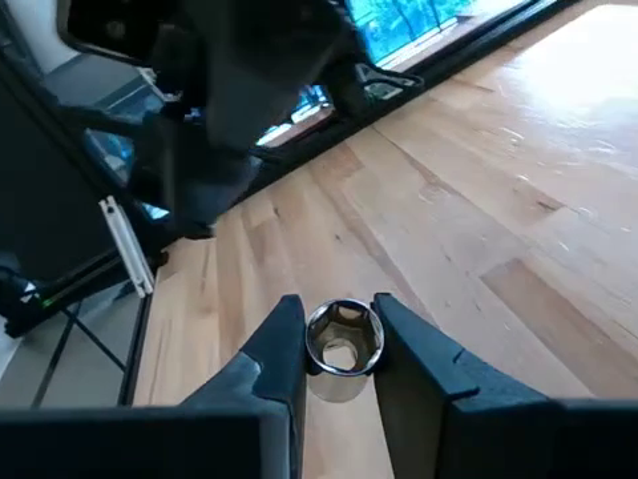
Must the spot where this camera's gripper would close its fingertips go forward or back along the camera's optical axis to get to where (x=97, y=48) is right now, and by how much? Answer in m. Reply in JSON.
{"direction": "forward", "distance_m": 0.083}

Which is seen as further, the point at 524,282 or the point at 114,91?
the point at 114,91

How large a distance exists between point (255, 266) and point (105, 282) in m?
0.322

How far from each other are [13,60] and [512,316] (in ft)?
1.926

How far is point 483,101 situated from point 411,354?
51.2cm

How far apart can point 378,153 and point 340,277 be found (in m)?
0.215

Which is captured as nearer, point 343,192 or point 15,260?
point 343,192

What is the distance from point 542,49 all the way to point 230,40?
20.88 inches

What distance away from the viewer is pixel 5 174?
223.2cm

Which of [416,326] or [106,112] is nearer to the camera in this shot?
[416,326]

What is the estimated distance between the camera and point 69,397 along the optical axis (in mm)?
1926

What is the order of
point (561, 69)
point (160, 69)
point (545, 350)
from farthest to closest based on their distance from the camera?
1. point (561, 69)
2. point (545, 350)
3. point (160, 69)

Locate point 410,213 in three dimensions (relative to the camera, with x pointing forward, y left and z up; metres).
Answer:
(0.417, -0.086, 0.025)

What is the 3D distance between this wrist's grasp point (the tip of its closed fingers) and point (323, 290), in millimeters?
283

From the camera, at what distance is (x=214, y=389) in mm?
62

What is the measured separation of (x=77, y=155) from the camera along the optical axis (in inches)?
21.69

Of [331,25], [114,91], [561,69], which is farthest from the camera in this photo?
[114,91]

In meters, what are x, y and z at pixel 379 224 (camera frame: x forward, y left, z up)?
(0.427, -0.059, 0.015)

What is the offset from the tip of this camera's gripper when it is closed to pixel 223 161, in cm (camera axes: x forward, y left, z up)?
(8.7, 4.9, 5.4)

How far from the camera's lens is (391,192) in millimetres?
461

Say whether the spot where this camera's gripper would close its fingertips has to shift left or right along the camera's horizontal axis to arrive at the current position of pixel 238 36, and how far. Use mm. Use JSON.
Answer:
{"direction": "left", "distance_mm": 34}

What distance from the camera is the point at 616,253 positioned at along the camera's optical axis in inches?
11.11

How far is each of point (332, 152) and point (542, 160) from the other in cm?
29.3

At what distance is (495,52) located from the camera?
60.9 cm

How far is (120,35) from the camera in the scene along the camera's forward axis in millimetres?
192

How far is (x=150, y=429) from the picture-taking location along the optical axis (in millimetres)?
35

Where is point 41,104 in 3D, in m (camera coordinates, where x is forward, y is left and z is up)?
(0.513, 0.342, 0.167)
